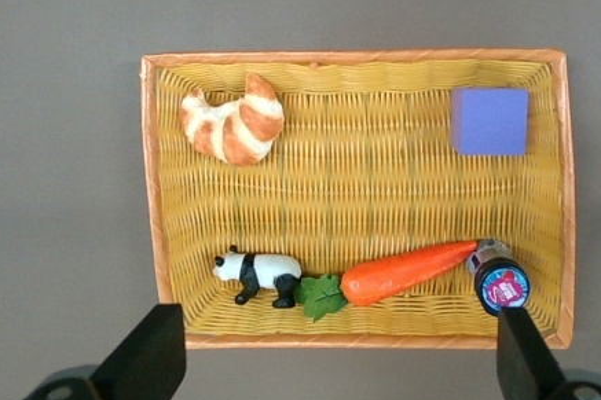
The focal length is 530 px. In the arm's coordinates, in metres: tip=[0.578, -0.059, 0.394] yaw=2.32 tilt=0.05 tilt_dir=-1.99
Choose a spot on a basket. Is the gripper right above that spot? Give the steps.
Basket: pixel (362, 179)
Going straight down, the gripper lands at: (372, 181)
Gap right in the image ~ -0.011 m
Gap up in the image ~ 0.002 m
Image right, in the arm's axes = (cos(yaw), sin(yaw)) = (cos(2.32), sin(2.32)) = (-0.681, 0.732)
Image up, in the arm's axes = (-sin(yaw), cos(yaw)) = (-0.732, -0.681)
Move = gap right * image right + gap up * image up = -0.011 * (-0.681, 0.732) + 0.002 * (-0.732, -0.681) = (0.006, -0.009) m
Target = tip + move = (0.578, -0.059) + (0.006, -0.009) = (0.584, -0.068) m
Distance to move = sqrt(0.006**2 + (-0.009)**2) = 0.011 m
Lined up (within 0.02 m)? 0.011 < 0.02, so yes
